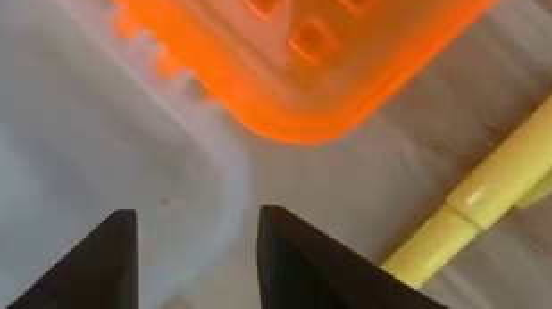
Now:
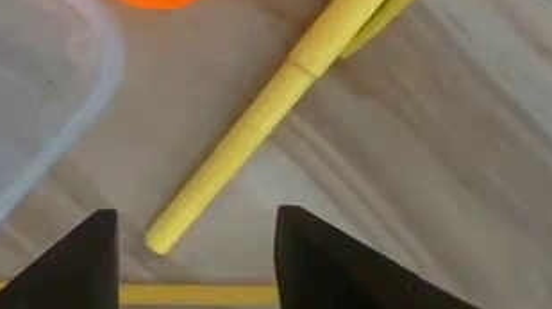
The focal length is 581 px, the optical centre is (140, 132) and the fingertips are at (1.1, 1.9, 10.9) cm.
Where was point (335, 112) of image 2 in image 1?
[503, 268]
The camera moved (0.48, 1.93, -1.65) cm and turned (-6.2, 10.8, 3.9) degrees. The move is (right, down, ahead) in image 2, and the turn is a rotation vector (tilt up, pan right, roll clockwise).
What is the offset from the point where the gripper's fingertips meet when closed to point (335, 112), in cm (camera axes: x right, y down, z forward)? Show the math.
In image 1: (503, 268)
Lens distortion: small
Corrected for the turn = (503, 268) rotated by (6.2, -10.8, -3.9) degrees = (366, 175)
Parallax in y = 175 − 112 = 63 px
Pixels from centre = 175 − 132 = 43 px
Depth = (focal length × move down − pixels from centre × move ahead) ÷ parallax = (581 × 1.93 − 43 × (-1.65)) ÷ 63 = (1121.33 − (-70.95)) ÷ 63 = 1192.28 ÷ 63 = 18.9 cm
Right of the camera = (x − centre x) × depth ÷ focal length = (335 − 140) × 18.9 ÷ 581 = 6.3 cm
Down from the camera = (y − centre y) × depth ÷ focal length = (112 − 132) × 18.9 ÷ 581 = -0.7 cm
From the fingertips = (right, down, depth) − fingertips = (6.3, -0.7, 18.9) − (1.1, 1.9, 10.9) = (5.2, -2.6, 8.0) cm
Between the fingers? no
